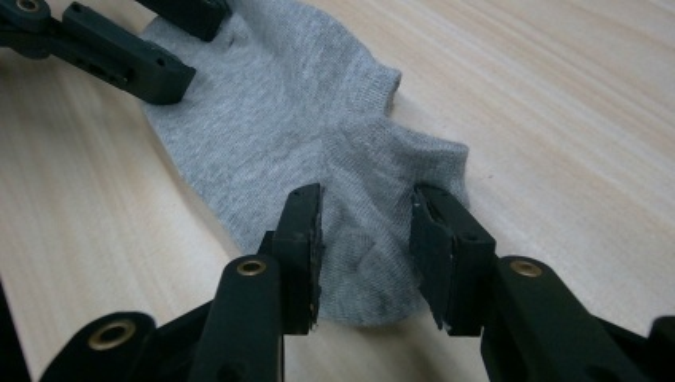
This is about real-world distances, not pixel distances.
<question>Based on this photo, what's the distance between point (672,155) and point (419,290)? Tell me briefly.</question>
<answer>roughly 10.4 cm</answer>
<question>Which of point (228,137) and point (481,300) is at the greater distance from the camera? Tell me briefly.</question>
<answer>Looks like point (228,137).</answer>
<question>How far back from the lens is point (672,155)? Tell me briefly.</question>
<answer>11.7 cm or so.</answer>
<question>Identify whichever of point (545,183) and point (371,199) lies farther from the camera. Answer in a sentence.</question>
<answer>That's point (545,183).</answer>
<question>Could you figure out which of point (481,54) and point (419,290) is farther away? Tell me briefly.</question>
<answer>point (481,54)</answer>
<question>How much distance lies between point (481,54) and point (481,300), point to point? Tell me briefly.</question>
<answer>Estimated: 11.2 cm.</answer>
